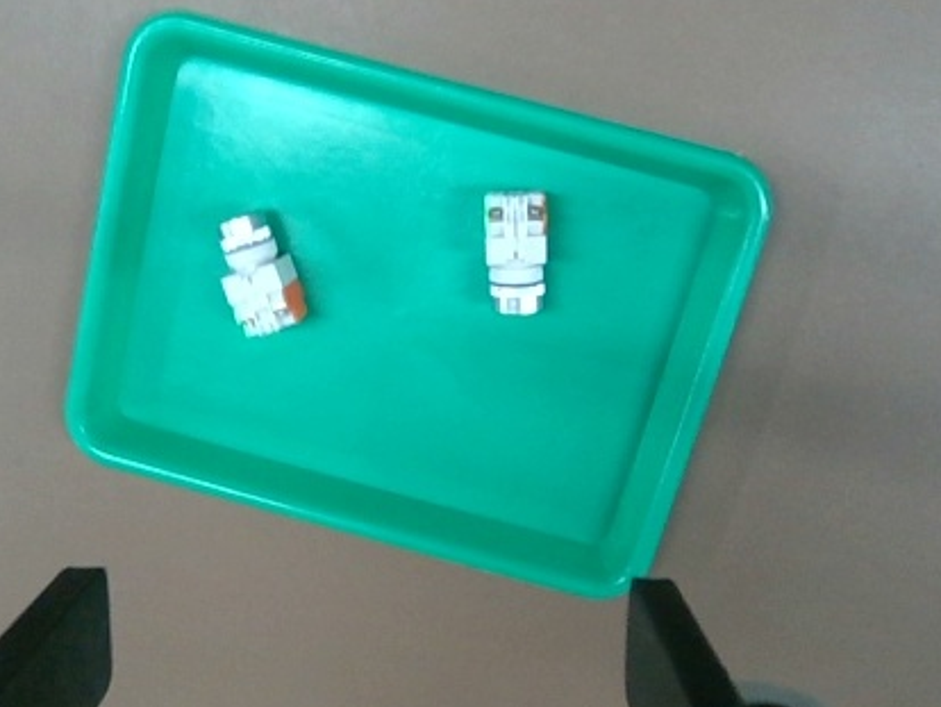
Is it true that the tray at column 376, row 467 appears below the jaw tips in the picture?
no
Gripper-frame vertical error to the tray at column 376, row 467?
6.7cm down
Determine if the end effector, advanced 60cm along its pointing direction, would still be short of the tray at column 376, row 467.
no
